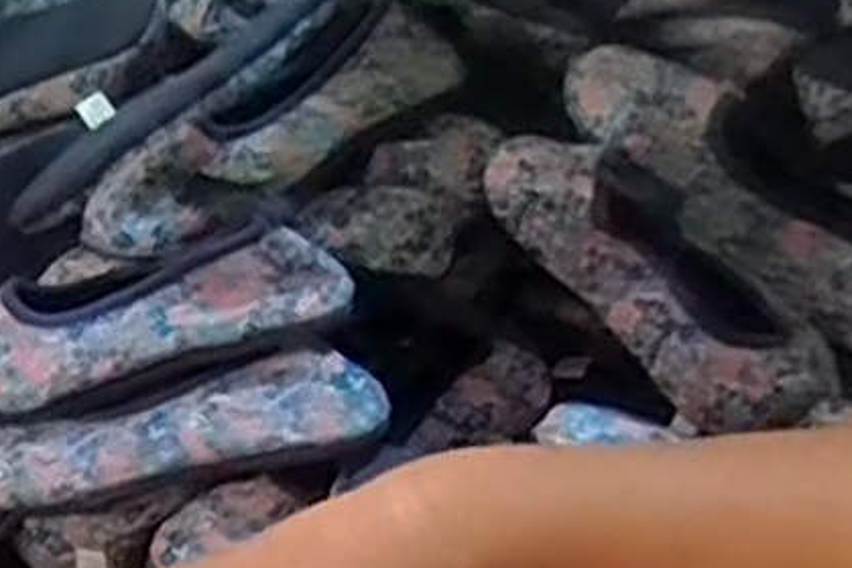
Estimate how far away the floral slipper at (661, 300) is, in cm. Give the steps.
Edge pixels: (489, 157), (799, 421)
True size across the line of sight: about 23.6 cm
Size in pixels = sqrt((799 - 489)^2 + (421 - 157)^2) = 407 px
Focal length: about 1360 px
Distance from the camera = focal length * true size / size in pixels = 1360 * 23.6 / 407 = 78.9 cm
